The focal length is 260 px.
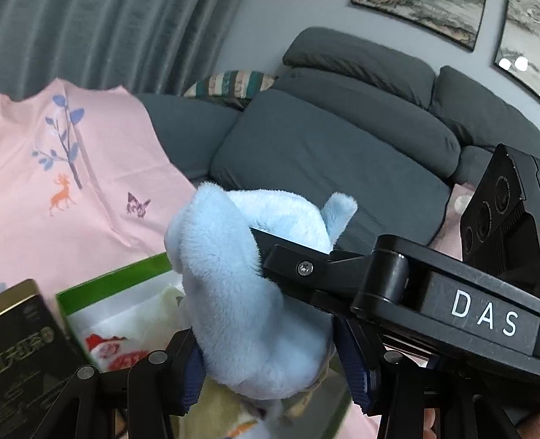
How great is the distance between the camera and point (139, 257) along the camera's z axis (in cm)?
38.0

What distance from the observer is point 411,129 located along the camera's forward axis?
2.320 feet

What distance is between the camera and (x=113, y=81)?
2.666 ft

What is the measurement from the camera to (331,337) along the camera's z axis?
0.344ft

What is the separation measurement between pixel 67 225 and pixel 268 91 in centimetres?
71.7

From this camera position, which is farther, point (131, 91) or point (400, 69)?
point (131, 91)

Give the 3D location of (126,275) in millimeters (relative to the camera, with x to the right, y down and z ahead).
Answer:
(-165, 61, 260)

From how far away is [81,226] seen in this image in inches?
14.47

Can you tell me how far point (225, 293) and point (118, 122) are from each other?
59.5 centimetres

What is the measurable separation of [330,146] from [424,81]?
50.3 cm

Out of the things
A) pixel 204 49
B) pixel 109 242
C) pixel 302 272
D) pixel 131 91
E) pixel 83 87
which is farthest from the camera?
pixel 204 49

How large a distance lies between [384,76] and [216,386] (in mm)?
952

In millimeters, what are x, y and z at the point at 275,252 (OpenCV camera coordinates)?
(2, 11, 85)

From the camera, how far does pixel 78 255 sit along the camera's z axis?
12.64 inches

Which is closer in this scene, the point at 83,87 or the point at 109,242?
the point at 109,242

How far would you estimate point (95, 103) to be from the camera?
1.521ft

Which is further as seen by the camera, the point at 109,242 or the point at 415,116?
the point at 415,116

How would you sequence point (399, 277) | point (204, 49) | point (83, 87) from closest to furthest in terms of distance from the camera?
point (399, 277) → point (83, 87) → point (204, 49)

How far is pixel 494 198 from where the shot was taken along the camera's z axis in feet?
0.332

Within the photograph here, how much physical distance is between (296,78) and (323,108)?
18.5 cm

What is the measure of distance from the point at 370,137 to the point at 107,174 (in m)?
0.700

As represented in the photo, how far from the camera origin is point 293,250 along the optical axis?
85 millimetres

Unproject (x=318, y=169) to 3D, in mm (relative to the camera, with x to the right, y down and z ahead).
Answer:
(129, -133, 673)
